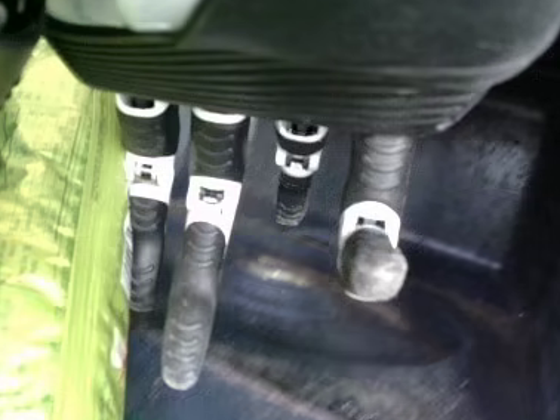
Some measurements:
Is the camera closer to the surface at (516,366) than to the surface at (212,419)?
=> no
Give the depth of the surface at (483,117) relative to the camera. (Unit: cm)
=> 48.7
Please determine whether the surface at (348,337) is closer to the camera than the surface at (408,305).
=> yes
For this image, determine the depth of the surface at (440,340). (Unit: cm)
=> 32.0
